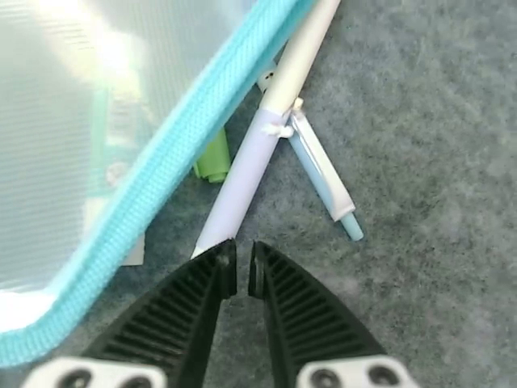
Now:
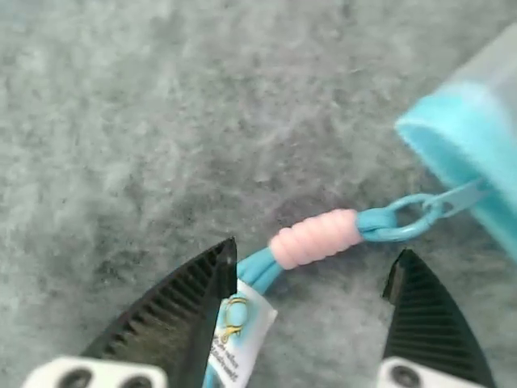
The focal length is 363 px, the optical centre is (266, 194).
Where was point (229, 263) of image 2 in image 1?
on the gripper
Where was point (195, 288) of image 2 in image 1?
on the gripper
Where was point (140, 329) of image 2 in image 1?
on the gripper
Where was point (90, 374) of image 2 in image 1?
on the gripper
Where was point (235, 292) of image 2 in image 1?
on the gripper
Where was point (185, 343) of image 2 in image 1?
on the gripper
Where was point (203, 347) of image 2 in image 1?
on the gripper
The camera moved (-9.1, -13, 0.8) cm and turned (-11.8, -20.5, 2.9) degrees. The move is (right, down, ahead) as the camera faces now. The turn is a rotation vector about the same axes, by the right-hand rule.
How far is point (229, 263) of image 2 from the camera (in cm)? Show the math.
Same point in image 1: it moves with the camera, so can't triangulate
Estimated depth: about 11.9 cm
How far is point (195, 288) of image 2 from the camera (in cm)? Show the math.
Same point in image 1: it moves with the camera, so can't triangulate
Estimated depth: about 10.7 cm
